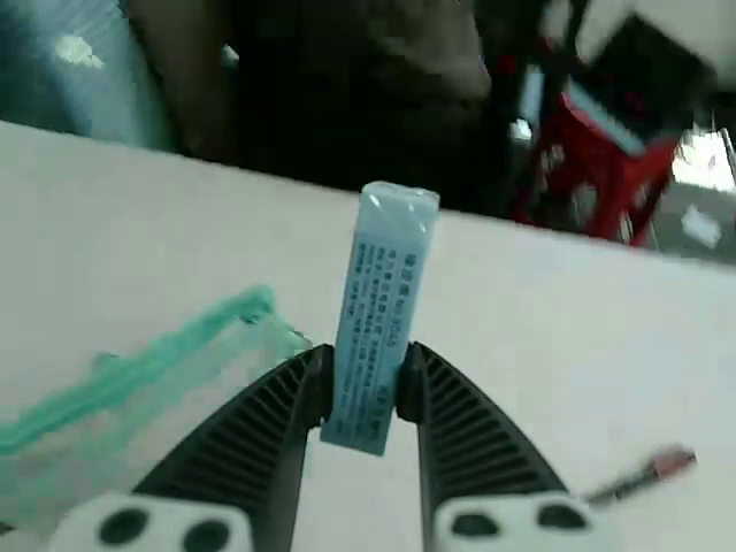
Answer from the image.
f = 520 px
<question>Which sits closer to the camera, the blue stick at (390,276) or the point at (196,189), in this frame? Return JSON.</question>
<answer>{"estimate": "blue stick at (390,276)"}</answer>
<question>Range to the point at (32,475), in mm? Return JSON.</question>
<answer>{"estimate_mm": 357}</answer>
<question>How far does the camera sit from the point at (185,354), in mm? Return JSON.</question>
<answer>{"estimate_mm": 422}</answer>
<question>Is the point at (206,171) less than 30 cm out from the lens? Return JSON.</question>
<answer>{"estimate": false}</answer>
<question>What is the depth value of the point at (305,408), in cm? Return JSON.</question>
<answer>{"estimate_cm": 11.2}</answer>
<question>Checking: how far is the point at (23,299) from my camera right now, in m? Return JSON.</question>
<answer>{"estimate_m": 0.443}</answer>
